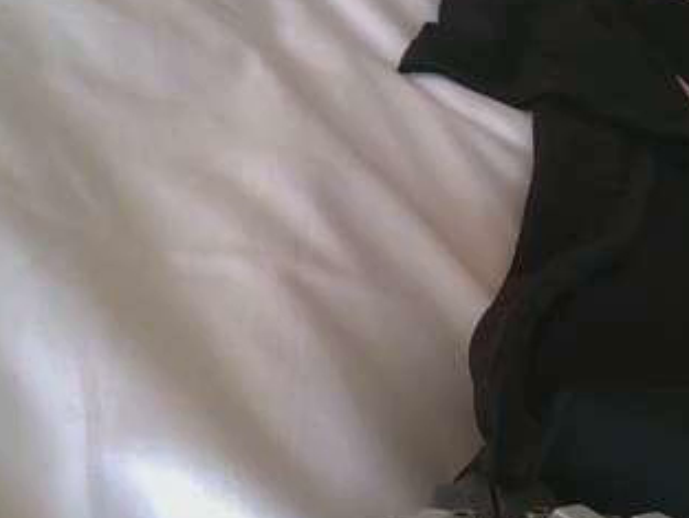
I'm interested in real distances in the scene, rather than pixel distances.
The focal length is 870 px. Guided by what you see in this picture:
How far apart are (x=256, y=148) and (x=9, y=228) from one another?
0.352 feet

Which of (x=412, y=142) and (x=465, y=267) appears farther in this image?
(x=412, y=142)

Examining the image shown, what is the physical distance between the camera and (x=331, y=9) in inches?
20.30

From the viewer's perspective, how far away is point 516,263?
333 millimetres

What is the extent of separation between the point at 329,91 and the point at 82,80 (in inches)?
4.55

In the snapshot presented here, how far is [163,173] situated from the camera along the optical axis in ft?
1.065

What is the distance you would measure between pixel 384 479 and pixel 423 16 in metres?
0.376

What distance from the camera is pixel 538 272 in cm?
32.8

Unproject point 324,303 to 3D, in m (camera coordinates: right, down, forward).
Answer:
(-0.006, 0.015, 0.291)

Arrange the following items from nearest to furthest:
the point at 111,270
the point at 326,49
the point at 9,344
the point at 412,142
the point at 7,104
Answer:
the point at 9,344 < the point at 111,270 < the point at 7,104 < the point at 412,142 < the point at 326,49

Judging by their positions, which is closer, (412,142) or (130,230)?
(130,230)

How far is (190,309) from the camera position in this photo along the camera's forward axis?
0.886ft

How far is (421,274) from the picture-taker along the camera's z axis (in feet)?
1.042

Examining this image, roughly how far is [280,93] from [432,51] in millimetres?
127

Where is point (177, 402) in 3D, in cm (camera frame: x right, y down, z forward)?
(-4.5, 3.9, 23.9)

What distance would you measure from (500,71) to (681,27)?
22.6 centimetres

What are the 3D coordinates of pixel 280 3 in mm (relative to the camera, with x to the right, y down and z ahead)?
(-34, -143, 499)

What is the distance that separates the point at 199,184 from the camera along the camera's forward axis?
32.4 centimetres

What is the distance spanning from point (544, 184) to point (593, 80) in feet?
0.426

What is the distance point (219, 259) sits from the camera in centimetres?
29.3

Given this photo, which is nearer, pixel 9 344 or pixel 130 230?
pixel 9 344

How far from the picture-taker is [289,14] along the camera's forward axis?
1.613 feet

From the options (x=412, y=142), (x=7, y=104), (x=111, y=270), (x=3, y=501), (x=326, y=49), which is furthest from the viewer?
(x=326, y=49)
